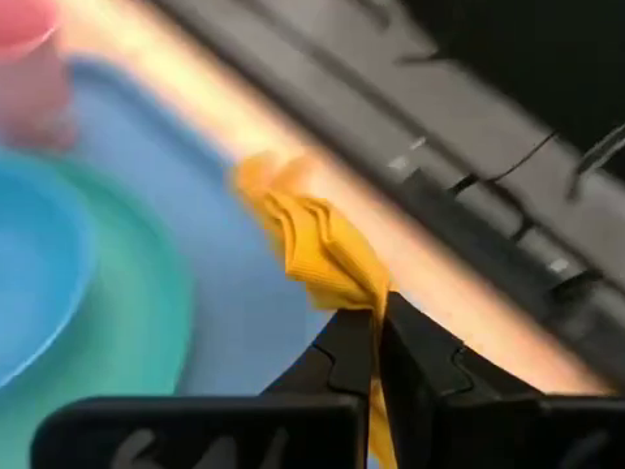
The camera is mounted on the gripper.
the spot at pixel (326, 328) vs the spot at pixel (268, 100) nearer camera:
The spot at pixel (326, 328)
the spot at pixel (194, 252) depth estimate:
34 cm
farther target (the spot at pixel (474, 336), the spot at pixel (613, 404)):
The spot at pixel (474, 336)
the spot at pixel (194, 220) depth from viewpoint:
35 cm
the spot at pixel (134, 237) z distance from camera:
31 cm
